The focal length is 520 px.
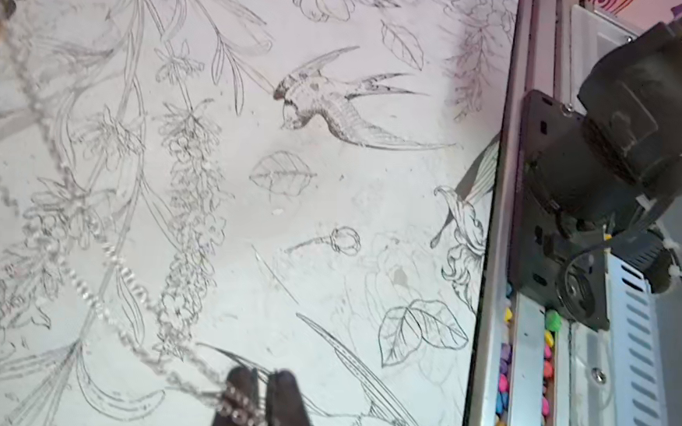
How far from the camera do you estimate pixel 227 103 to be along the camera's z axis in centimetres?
37.5

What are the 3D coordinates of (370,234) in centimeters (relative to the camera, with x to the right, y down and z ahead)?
(1.8, 1.0, 37.8)

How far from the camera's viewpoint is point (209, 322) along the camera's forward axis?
307 mm

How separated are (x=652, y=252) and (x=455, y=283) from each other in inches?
7.45

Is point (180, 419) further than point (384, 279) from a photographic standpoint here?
No

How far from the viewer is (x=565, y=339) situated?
0.402 m

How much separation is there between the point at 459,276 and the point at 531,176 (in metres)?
0.110

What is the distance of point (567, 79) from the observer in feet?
1.806

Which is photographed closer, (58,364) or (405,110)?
(58,364)

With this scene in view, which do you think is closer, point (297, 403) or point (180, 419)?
point (297, 403)

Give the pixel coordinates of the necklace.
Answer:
(243, 409)

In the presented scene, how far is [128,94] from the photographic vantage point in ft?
1.127

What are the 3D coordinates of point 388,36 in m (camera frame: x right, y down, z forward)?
(0.043, -0.155, 0.481)

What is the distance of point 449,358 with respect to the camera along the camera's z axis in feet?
1.191

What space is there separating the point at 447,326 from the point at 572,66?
33.1 centimetres

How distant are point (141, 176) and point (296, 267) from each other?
112 millimetres

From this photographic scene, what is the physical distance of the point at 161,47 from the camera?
371 millimetres

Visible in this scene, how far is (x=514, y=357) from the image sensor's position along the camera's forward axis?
0.381m
